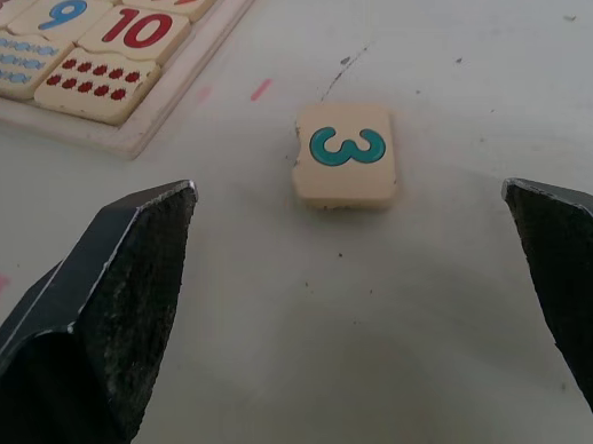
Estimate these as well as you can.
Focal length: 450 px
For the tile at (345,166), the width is 26 millimeters.
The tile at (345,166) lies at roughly 121 millimeters from the camera.
